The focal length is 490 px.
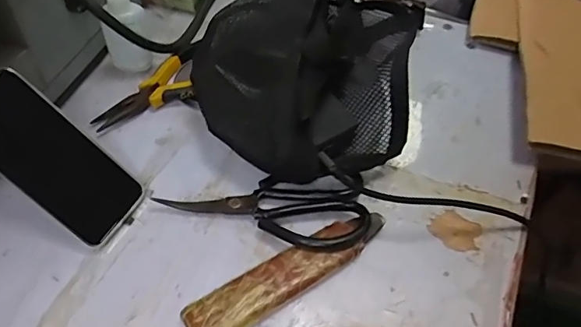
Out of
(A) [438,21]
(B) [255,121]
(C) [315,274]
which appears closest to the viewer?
(C) [315,274]

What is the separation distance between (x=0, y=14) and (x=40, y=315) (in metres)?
0.259

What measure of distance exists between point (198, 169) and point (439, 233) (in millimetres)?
228

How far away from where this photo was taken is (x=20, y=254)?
0.402m

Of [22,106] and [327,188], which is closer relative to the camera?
[22,106]

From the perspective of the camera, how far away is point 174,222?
0.431m

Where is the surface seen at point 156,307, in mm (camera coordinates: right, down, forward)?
(-109, 117, 382)

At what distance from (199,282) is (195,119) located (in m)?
0.175

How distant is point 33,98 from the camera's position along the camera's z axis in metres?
0.403

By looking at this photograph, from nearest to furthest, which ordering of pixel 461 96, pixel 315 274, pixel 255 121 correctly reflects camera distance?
1. pixel 315 274
2. pixel 255 121
3. pixel 461 96

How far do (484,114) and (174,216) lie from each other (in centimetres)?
33.7

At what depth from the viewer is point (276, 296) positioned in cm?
37.9

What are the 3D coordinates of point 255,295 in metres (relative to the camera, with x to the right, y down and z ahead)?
(-0.028, 0.104, 0.378)

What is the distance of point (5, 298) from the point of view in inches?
15.03

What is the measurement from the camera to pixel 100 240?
1.351 feet

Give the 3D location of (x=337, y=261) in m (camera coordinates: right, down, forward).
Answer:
(0.038, 0.080, 0.401)

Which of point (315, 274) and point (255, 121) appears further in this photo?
point (255, 121)

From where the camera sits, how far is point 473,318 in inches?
15.73

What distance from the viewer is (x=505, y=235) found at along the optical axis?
44.6 cm

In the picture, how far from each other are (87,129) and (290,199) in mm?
220

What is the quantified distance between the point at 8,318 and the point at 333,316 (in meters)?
0.266

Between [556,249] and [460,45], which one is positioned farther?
[556,249]

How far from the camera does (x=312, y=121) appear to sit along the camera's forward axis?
41.6 centimetres
